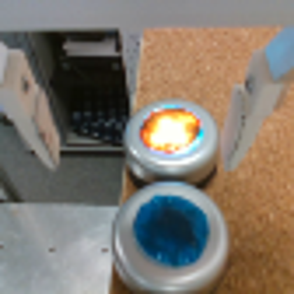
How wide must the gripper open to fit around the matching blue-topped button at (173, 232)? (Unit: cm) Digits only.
4.1
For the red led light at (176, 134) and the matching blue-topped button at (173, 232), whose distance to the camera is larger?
red led light
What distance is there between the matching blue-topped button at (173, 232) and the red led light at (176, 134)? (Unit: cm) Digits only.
7.6
